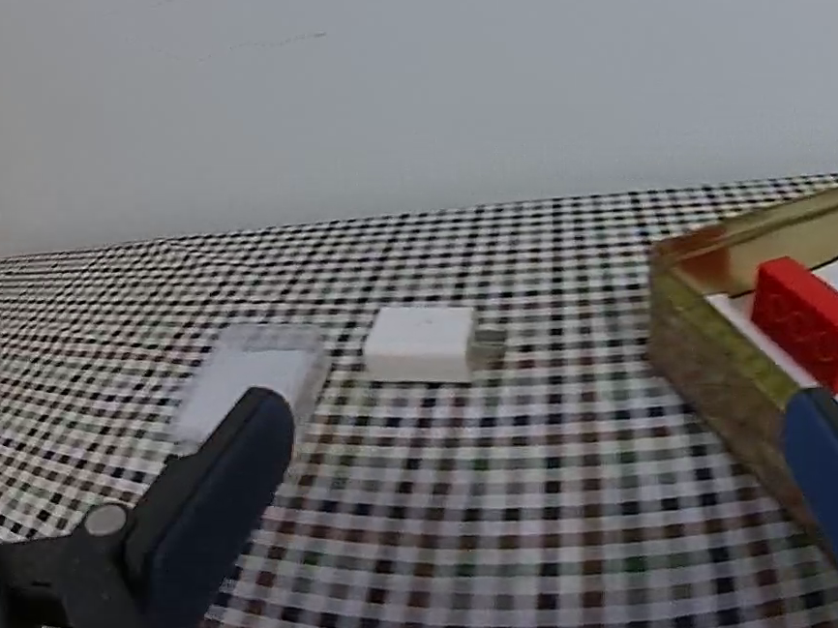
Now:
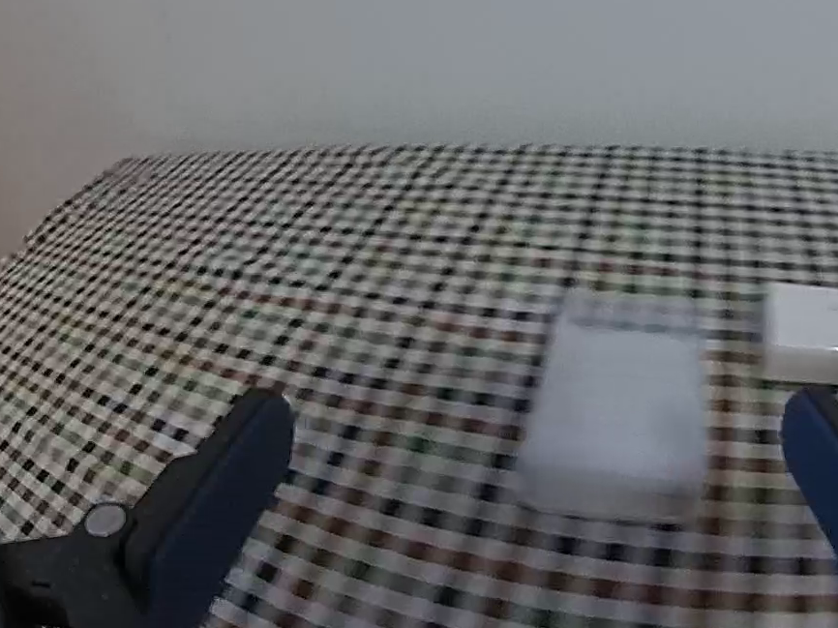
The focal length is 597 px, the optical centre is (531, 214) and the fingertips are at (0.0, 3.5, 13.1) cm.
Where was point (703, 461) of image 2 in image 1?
[305, 437]
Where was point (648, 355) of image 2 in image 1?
[275, 365]
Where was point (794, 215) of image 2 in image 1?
[461, 257]
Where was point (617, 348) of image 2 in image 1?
[254, 361]
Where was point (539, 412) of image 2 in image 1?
[192, 404]
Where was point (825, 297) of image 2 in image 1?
[424, 313]
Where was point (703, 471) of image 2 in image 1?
[303, 444]
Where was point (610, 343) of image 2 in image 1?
[253, 359]
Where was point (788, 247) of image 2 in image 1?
[442, 283]
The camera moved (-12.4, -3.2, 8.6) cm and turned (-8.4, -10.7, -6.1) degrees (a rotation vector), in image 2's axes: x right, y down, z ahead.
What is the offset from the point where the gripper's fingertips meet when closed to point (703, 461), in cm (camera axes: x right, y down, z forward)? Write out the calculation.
Same point in image 1: (305, 437)
Lens distortion: too large to triangulate
Depth: about 16.8 cm
Right of the camera: about 5.3 cm
Down from the camera: about 7.6 cm
Offset = (right, down, depth) - fingertips = (5.3, 7.6, 16.8) - (0.0, 3.5, 13.1) = (5.3, 4.1, 3.7) cm
Between the fingers? no
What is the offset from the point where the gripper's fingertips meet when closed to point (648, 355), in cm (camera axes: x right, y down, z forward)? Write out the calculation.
Same point in image 1: (275, 365)
Lens distortion: too large to triangulate
Depth: about 20.8 cm
Right of the camera: about 4.2 cm
Down from the camera: about 5.1 cm
Offset = (right, down, depth) - fingertips = (4.2, 5.1, 20.8) - (0.0, 3.5, 13.1) = (4.2, 1.6, 7.7) cm
Between the fingers? no
